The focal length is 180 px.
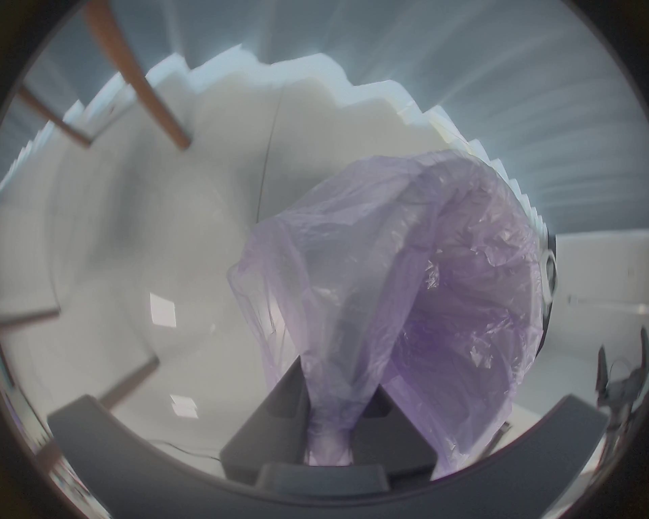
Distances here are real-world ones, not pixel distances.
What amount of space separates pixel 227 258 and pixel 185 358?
8.14 inches

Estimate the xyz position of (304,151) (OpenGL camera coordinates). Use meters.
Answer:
(-0.038, 0.205, -0.297)

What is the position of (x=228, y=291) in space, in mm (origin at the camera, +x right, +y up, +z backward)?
(-161, -53, -269)

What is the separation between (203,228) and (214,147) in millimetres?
151

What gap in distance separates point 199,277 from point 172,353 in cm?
16.0

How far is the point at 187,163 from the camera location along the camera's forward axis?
0.776 ft

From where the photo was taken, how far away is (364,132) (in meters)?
0.332

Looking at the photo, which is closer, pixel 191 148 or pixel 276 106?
pixel 191 148

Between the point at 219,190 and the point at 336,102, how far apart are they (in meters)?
0.318

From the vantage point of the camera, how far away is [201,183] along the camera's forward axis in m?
0.248

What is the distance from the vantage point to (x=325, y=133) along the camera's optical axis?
1.008 ft

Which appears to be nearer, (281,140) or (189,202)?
(189,202)

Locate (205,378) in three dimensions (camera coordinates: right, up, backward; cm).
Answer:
(-22.5, -22.3, -25.0)

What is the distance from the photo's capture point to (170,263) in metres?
0.237

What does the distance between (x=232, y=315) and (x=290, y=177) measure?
0.261m

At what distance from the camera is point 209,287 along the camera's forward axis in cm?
25.9

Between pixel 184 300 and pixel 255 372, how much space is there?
18.0 cm

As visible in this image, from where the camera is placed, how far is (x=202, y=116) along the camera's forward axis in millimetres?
235

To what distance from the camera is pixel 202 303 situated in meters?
0.255

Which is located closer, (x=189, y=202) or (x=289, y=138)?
(x=189, y=202)

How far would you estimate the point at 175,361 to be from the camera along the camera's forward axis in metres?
0.235
